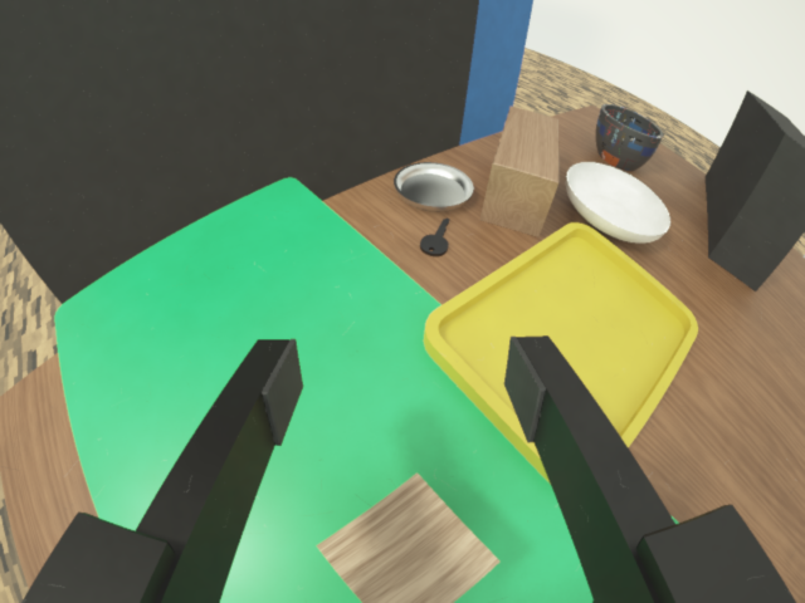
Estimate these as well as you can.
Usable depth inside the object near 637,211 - 2.3 cm
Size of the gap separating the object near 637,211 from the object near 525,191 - 1.5 cm
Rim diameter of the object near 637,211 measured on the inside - 10.2 cm
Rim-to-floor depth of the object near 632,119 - 5.4 cm
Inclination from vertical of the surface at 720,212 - 0 deg
